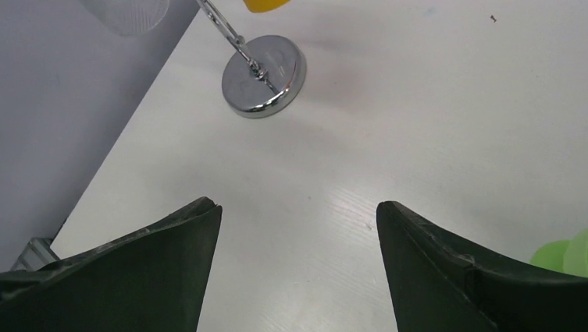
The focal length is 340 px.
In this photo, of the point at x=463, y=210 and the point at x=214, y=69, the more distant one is the point at x=214, y=69.
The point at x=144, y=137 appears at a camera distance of 62.7 centimeters.
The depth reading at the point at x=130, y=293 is 7.4 centimeters.
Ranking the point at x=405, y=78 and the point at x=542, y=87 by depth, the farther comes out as the point at x=405, y=78.
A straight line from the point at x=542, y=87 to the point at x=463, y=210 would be 17.8 centimeters long.
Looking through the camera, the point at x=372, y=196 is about 42.9 centimeters away.
